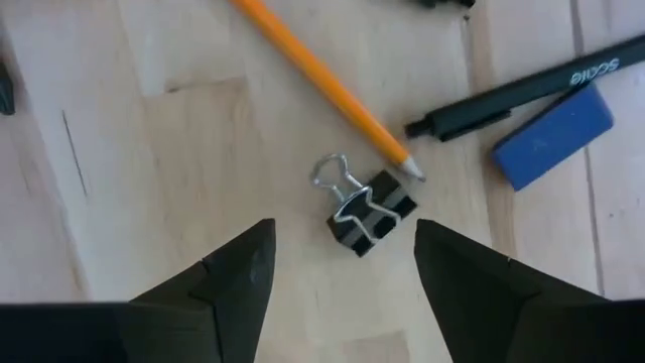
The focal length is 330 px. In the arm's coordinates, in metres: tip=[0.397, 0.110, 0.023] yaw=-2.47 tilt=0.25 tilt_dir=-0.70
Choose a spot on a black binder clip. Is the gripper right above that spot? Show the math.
Black binder clip: pixel (368, 214)
Where the gripper would land: (350, 222)
Offset right in the picture ≈ 0.007 m
Offset up in the picture ≈ 0.003 m
Picture right, in the arm's axes = (cos(yaw), sin(yaw)) = (cos(-2.47), sin(-2.47)) = (-0.783, -0.622)
Picture up, in the arm's axes = (-sin(yaw), cos(yaw)) = (0.622, -0.783)
Move = offset right · picture right + offset up · picture up = 0.007 · (-0.783, -0.622) + 0.003 · (0.622, -0.783) = (-0.004, -0.007) m
New position = tip + move = (0.397, 0.110) + (-0.004, -0.007) = (0.393, 0.103) m
Length of the move = √((-0.004)² + (-0.007)²) = 0.008 m
Lined up (within 0.02 m)? 0.008 < 0.02, so yes
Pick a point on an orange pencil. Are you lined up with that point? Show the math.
Orange pencil: pixel (323, 86)
Where the gripper would land: (350, 222)
Offset right in the picture ≈ -0.011 m
Offset up in the picture ≈ 0.054 m
Picture right, in the arm's axes = (cos(yaw), sin(yaw)) = (cos(-2.47), sin(-2.47)) = (-0.783, -0.622)
Picture up, in the arm's axes = (-sin(yaw), cos(yaw)) = (0.622, -0.783)
Move = offset right · picture right + offset up · picture up = -0.011 · (-0.783, -0.622) + 0.054 · (0.622, -0.783) = (0.042, -0.035) m
New position = tip + move = (0.397, 0.110) + (0.042, -0.035) = (0.439, 0.075) m
Length of the move = √(0.042² + (-0.035)²) = 0.055 m
Lined up (within 0.02 m)? 0.055 ≥ 0.02, so no
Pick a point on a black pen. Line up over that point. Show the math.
Black pen: pixel (533, 91)
Where the gripper would land: (350, 222)
Offset right in the picture ≈ 0.071 m
Offset up in the picture ≈ 0.052 m
Picture right, in the arm's axes = (cos(yaw), sin(yaw)) = (cos(-2.47), sin(-2.47)) = (-0.783, -0.622)
Picture up, in the arm's axes = (-sin(yaw), cos(yaw)) = (0.622, -0.783)
Move = offset right · picture right + offset up · picture up = 0.071 · (-0.783, -0.622) + 0.052 · (0.622, -0.783) = (-0.023, -0.085) m
New position = tip + move = (0.397, 0.110) + (-0.023, -0.085) = (0.374, 0.025) m
Length of the move = √((-0.023)² + (-0.085)²) = 0.088 m
Lined up before moving (within 0.02 m)? 0.088 ≥ 0.02, so no
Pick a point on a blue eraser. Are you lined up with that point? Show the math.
Blue eraser: pixel (553, 136)
Where the gripper would land: (350, 222)
Offset right in the picture ≈ 0.081 m
Offset up in the picture ≈ 0.034 m
Picture right, in the arm's axes = (cos(yaw), sin(yaw)) = (cos(-2.47), sin(-2.47)) = (-0.783, -0.622)
Picture up, in the arm's axes = (-sin(yaw), cos(yaw)) = (0.622, -0.783)
Move = offset right · picture right + offset up · picture up = 0.081 · (-0.783, -0.622) + 0.034 · (0.622, -0.783) = (-0.042, -0.077) m
New position = tip + move = (0.397, 0.110) + (-0.042, -0.077) = (0.355, 0.033) m
Length of the move = √((-0.042)² + (-0.077)²) = 0.088 m
Lined up (within 0.02 m)? 0.088 ≥ 0.02, so no
